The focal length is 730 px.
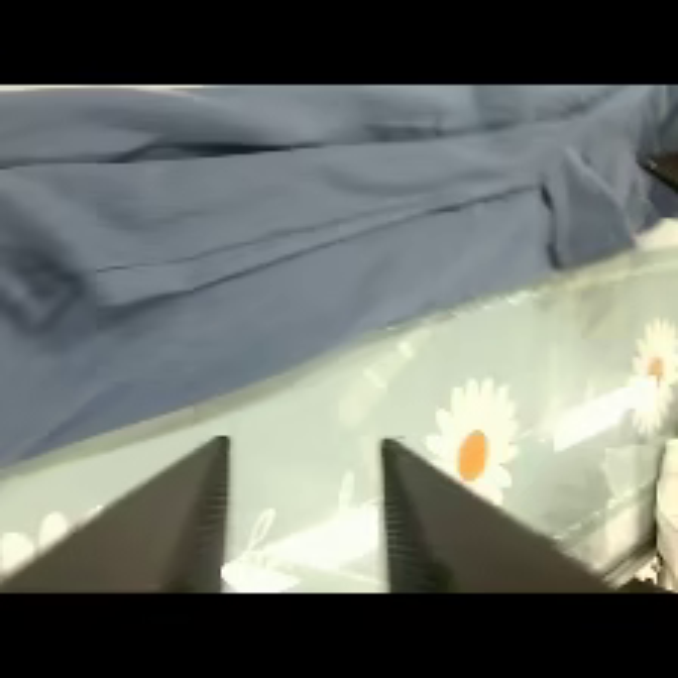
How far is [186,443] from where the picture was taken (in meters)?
0.359

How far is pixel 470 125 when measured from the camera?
47.4 cm

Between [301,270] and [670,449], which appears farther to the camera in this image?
[670,449]

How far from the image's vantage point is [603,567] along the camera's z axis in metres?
0.716

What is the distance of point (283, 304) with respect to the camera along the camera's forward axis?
1.279ft

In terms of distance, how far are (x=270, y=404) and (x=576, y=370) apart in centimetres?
33.8

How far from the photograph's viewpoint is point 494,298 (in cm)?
52.6

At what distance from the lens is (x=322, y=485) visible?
1.410 ft

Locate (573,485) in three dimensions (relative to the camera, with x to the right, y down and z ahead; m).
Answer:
(0.230, 0.121, 0.650)

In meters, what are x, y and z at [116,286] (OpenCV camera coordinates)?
(-0.089, -0.029, 0.324)

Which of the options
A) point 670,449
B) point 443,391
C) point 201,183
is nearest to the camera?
point 201,183

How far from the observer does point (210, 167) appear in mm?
347

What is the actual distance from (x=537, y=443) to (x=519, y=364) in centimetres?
7.8

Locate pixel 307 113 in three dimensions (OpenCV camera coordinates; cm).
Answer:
(-0.5, -12.5, 38.2)

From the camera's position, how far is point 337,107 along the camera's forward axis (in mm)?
395

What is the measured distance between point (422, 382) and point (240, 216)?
0.183 m

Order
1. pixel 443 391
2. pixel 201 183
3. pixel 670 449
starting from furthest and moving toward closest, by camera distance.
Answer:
1. pixel 670 449
2. pixel 443 391
3. pixel 201 183

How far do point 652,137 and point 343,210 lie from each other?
0.387m

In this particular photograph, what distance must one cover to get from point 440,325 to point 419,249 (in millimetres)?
58

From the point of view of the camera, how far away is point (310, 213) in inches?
15.47

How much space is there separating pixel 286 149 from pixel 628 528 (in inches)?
22.55

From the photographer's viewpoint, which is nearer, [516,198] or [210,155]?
[210,155]

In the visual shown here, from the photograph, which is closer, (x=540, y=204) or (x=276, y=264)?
(x=276, y=264)
